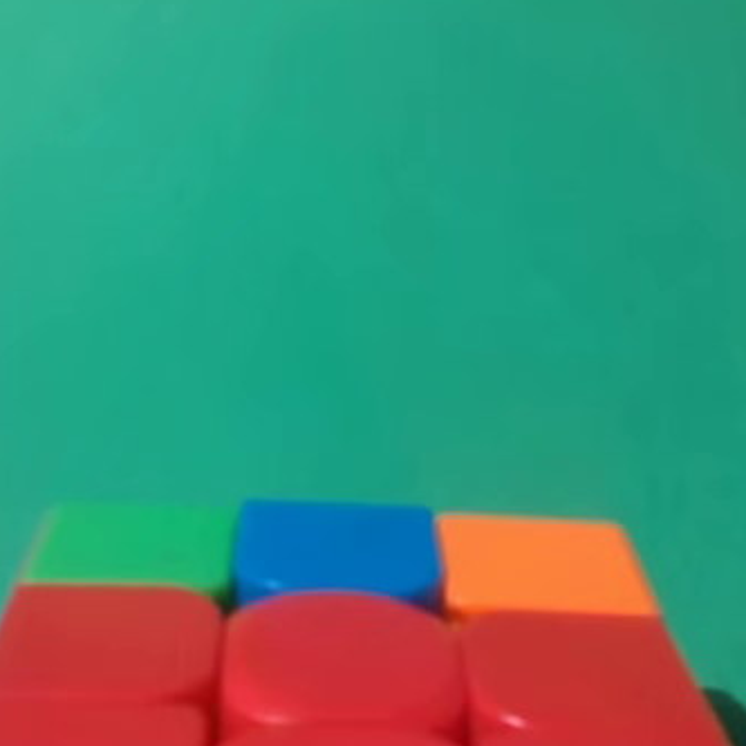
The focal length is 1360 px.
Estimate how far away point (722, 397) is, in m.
0.366
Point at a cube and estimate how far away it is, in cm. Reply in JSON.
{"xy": [294, 545], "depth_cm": 11.4}
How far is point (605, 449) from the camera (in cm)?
37.5
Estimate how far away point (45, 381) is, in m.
0.454
